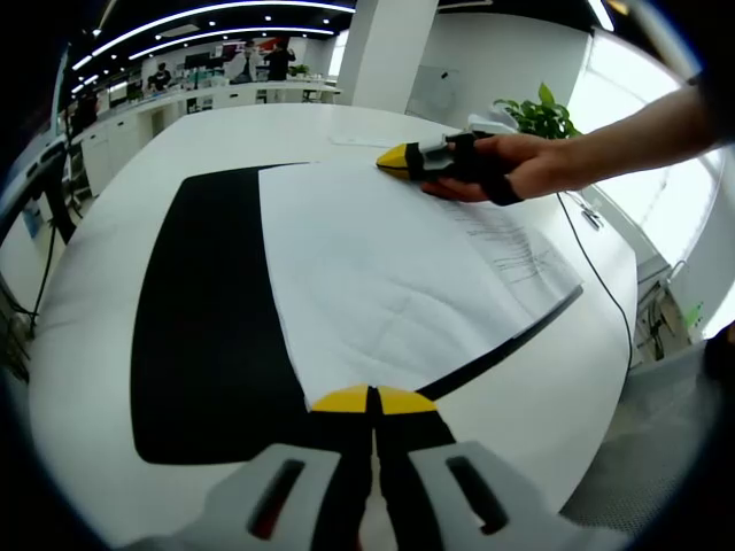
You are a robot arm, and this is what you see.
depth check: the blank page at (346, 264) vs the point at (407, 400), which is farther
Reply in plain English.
It would be the blank page at (346, 264).
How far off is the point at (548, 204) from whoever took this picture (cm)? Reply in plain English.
The camera is 52 centimetres from the point at (548, 204).
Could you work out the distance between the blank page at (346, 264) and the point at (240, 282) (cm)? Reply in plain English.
I get 8 centimetres.
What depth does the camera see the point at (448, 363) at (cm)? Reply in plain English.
I'd estimate 14 centimetres.
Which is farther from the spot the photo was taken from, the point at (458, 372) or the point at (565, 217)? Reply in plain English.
The point at (565, 217) is further.
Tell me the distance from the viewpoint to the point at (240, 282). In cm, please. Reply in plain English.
Maybe 15 centimetres.
